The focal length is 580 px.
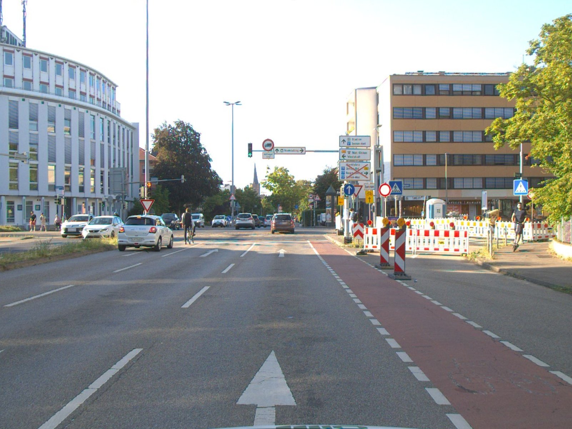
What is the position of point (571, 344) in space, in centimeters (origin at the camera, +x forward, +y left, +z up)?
(723, -358, -155)

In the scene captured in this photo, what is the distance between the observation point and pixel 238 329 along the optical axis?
7949 mm

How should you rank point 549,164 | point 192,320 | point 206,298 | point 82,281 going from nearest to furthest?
1. point 192,320
2. point 206,298
3. point 82,281
4. point 549,164

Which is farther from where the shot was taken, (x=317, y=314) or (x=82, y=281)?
(x=82, y=281)

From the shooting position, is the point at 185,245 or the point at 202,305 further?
the point at 185,245

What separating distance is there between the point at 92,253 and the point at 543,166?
1771cm

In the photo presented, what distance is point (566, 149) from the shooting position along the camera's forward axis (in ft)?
62.5

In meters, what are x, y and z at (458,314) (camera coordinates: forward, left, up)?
(9.28, -2.78, -1.53)

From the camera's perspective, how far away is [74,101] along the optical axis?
261 ft

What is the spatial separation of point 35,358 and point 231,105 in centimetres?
6407

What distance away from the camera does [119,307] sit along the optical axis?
9772mm

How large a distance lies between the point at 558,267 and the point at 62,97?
73656 mm

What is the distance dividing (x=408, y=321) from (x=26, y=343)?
5.20m

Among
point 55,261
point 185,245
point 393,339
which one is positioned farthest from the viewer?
point 185,245

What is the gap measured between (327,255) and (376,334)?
15.4 m

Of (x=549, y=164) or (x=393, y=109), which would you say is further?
(x=393, y=109)

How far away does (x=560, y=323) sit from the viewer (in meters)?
8.67

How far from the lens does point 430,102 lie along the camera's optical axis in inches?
2858

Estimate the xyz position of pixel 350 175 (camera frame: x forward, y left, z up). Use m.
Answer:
(35.24, -3.92, 2.26)

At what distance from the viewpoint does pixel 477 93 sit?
7328cm

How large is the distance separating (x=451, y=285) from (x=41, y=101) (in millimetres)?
70498

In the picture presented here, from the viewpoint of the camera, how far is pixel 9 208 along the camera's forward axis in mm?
71682

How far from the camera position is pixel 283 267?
1748 centimetres
